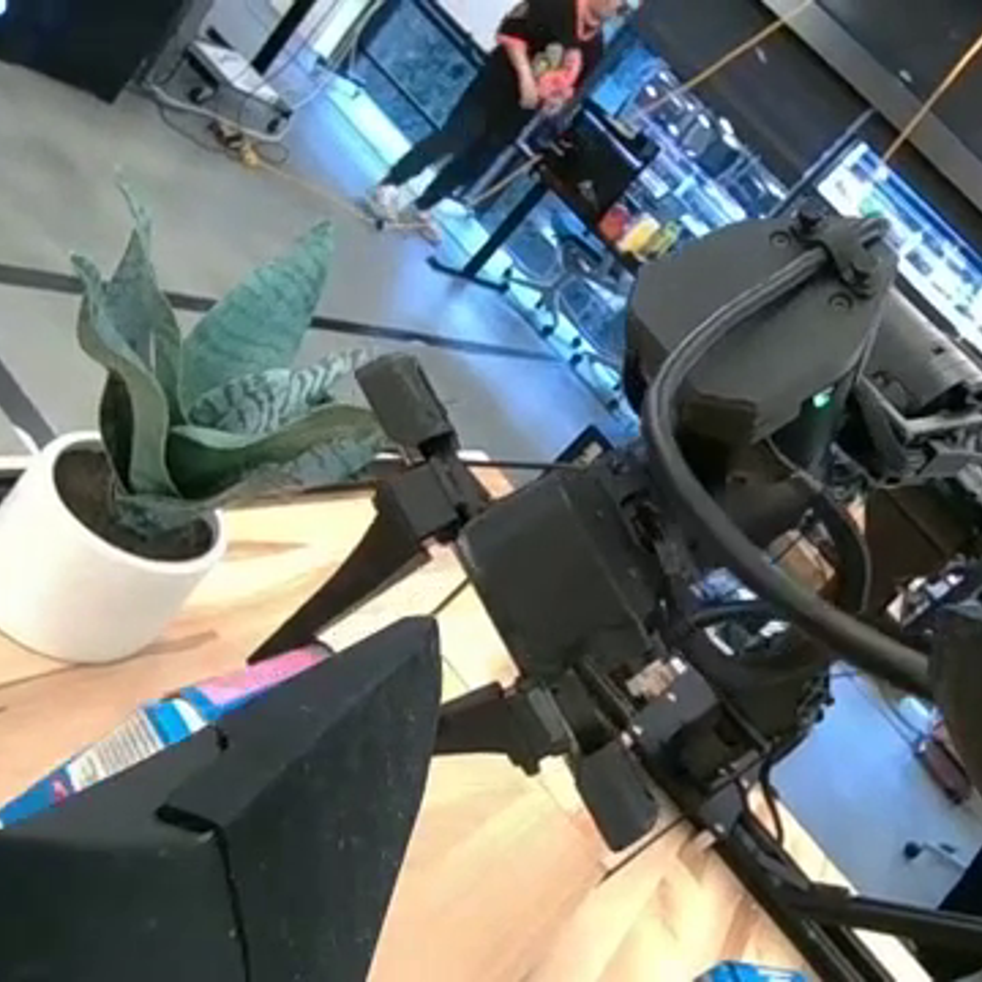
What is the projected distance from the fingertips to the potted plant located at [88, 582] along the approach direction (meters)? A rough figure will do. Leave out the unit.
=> 0.28
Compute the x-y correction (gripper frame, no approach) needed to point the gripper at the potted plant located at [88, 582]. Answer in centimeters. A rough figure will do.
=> left: 25 and down: 12
